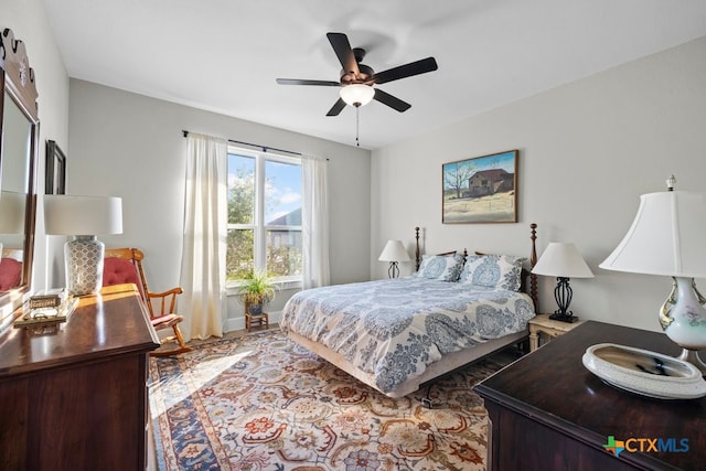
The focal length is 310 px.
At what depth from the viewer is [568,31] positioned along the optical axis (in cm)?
223

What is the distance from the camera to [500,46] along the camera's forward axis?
2.40 metres

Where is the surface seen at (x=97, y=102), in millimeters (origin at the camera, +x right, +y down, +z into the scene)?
(-2509, -1312, 3020)

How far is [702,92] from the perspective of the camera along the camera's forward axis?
233 centimetres

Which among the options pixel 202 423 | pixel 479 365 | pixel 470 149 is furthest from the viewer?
pixel 470 149

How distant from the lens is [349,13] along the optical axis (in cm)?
206

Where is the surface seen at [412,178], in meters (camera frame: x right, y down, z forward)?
(0.89, -0.87, 4.64)

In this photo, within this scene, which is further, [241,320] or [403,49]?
[241,320]

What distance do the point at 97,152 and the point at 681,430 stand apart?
4196 mm

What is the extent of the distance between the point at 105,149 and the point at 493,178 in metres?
4.16

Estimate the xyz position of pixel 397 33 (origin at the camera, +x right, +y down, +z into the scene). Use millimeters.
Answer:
(329, -1485, 2260)

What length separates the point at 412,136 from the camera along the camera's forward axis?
457cm

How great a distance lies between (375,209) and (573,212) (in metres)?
2.86

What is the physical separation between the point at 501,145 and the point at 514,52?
1236 millimetres

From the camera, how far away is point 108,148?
3.08m

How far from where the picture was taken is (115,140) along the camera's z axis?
3.12 metres

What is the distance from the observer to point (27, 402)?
0.83 metres

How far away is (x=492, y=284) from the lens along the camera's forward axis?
3.26 m

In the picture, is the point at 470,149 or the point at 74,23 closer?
the point at 74,23

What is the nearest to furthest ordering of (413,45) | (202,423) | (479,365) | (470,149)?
(202,423), (413,45), (479,365), (470,149)

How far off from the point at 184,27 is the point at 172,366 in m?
2.81

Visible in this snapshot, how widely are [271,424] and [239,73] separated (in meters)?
2.88

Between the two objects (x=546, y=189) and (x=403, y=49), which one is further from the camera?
(x=546, y=189)
